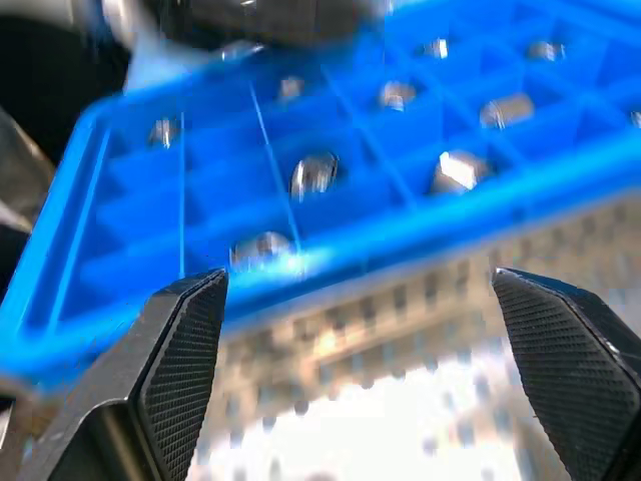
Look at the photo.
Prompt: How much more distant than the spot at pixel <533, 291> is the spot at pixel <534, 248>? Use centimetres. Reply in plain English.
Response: The gap is 7.2 centimetres.

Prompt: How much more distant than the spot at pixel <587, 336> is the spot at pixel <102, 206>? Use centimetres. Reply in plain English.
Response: The gap is 14.5 centimetres.

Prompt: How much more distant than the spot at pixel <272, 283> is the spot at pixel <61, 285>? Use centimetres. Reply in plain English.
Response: The gap is 3.1 centimetres.

